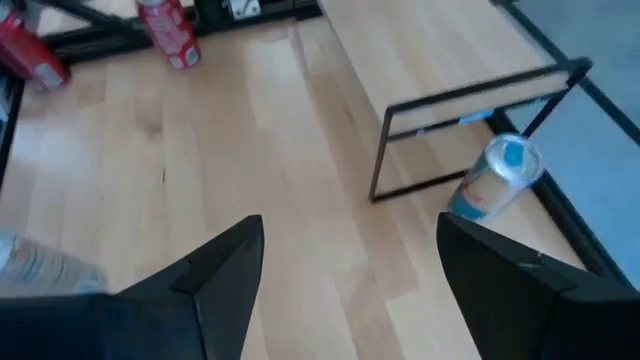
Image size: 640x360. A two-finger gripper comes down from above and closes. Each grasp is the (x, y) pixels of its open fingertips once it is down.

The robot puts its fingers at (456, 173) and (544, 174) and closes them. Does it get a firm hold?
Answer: Yes

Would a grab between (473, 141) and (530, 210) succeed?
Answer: No

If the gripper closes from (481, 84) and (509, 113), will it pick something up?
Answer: Yes

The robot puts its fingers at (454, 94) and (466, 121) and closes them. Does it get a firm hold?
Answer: Yes

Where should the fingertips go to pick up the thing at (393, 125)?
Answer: [[476, 81], [515, 116]]

